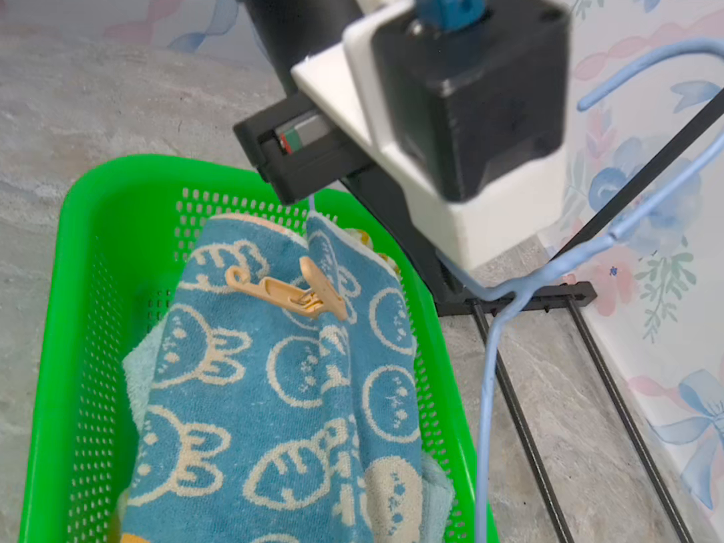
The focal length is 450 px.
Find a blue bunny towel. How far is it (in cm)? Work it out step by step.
Location: (276, 490)
Edges: (140, 440), (422, 499)
Size in the image = √((422 - 140)² + (499 - 440)²) = 288 px
Actual size ≈ 16.0 cm
Depth = focal length · actual size / size in the image = 450 · 16.0 / 288 = 25.0 cm
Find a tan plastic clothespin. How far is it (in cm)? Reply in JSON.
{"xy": [311, 300], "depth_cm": 26.4}
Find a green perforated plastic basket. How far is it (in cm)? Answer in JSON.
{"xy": [142, 203], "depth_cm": 33.1}
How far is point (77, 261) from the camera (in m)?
0.270
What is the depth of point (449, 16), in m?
0.082
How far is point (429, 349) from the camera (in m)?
0.377
